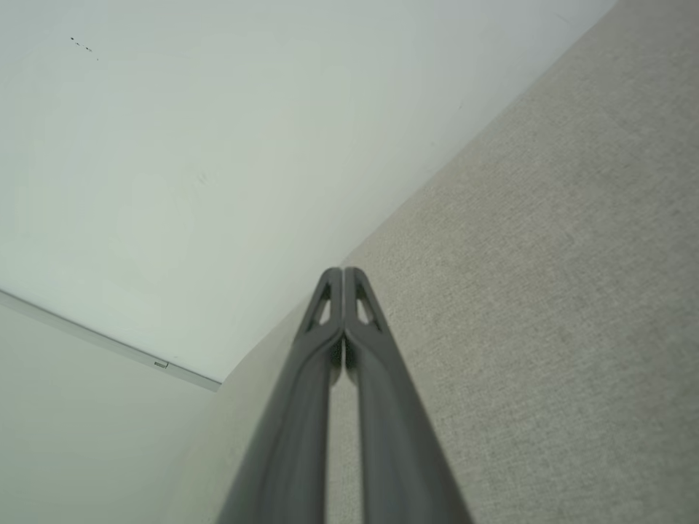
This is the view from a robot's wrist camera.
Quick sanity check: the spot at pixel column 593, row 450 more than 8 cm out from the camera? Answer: Yes
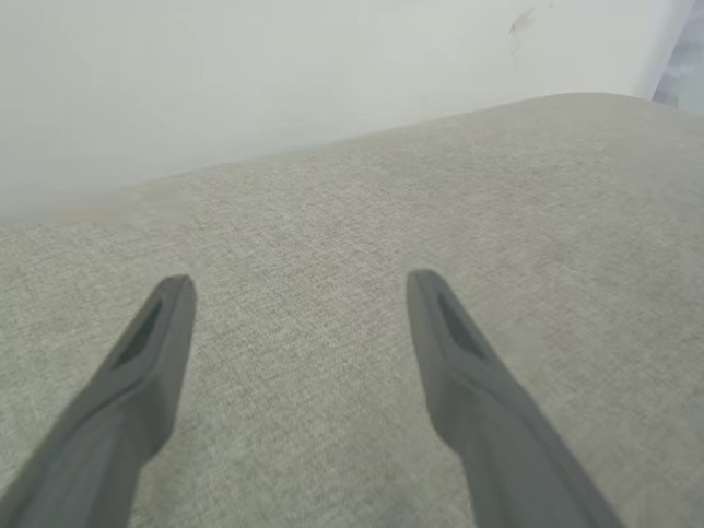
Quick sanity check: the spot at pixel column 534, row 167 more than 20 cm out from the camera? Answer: Yes
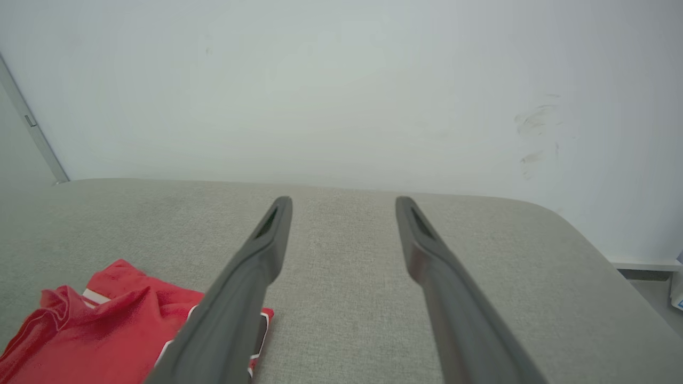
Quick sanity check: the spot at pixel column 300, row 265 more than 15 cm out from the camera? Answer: Yes
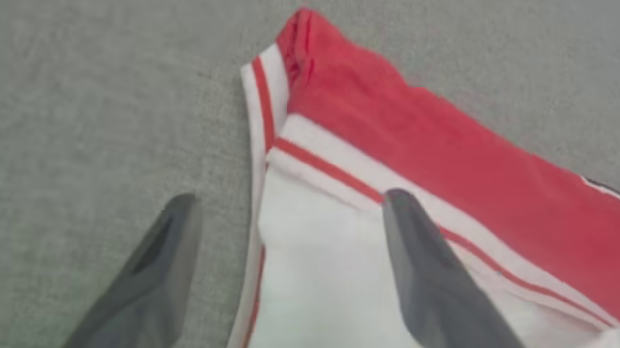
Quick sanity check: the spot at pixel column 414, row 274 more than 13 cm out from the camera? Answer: No
